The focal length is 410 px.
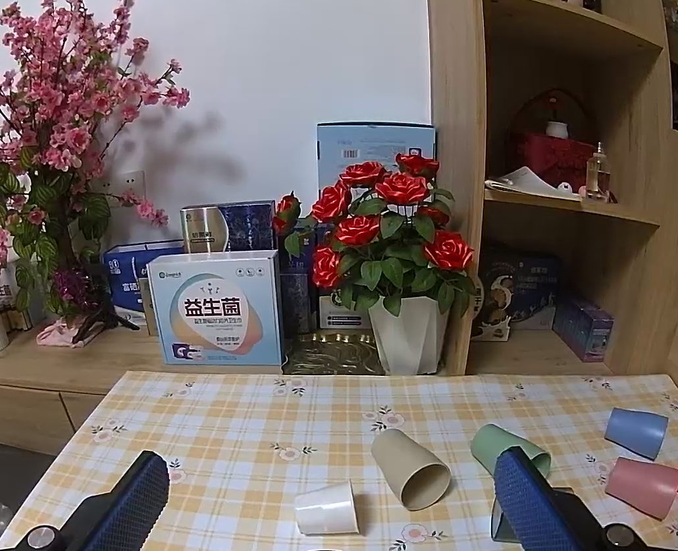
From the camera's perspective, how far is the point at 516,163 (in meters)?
0.864

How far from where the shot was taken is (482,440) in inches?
19.53

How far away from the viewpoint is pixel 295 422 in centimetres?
61.2

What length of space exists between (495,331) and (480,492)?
54.1 centimetres

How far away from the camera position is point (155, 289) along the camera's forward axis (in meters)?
0.795

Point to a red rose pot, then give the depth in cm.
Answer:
(407,332), 73.4 cm

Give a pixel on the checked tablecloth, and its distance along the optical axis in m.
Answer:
[234,424], 0.604 m

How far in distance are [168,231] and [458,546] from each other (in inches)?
40.38

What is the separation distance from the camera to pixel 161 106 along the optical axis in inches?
38.07

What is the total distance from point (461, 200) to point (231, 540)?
0.650 meters

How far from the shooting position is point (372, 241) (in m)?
0.615

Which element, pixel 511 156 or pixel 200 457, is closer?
pixel 200 457

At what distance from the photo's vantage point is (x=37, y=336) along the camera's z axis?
99.7 centimetres

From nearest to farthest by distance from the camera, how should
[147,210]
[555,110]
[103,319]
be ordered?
[555,110] → [147,210] → [103,319]

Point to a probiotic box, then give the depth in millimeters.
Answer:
(220,318), 815 millimeters

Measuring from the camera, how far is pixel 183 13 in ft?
2.913

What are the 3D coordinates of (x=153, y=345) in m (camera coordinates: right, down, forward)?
(-0.469, 0.165, 0.938)

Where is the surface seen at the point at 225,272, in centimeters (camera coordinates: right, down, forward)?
(-22.5, -0.9, 78.7)

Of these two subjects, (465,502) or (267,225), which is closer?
(465,502)

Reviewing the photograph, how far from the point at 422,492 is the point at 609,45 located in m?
0.940
